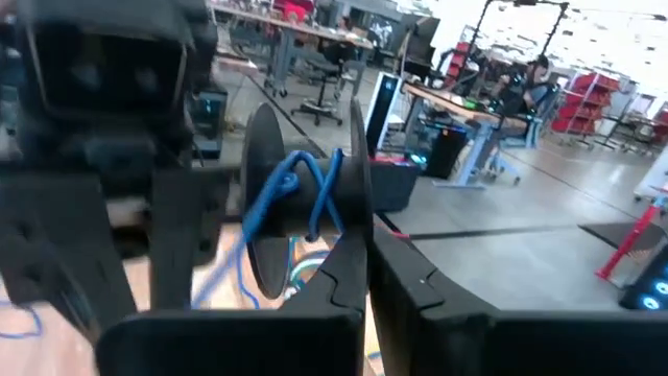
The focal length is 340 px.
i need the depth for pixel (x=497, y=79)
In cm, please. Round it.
The distance between the lens and pixel (x=497, y=79) is 328 cm.
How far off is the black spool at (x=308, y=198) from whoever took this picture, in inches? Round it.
In camera coordinates, the black spool at (x=308, y=198) has a depth of 5 in.
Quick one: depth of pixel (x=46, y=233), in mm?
Relative to the camera, pixel (x=46, y=233) sits at a depth of 108 mm.
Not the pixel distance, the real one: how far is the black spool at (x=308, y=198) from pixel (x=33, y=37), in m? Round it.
The real-world distance between the black spool at (x=308, y=198) and pixel (x=33, y=37) is approximately 0.10 m.
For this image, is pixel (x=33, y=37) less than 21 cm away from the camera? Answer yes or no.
Yes.
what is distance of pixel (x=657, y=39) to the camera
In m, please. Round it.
The camera sees pixel (x=657, y=39) at a depth of 4.52 m.
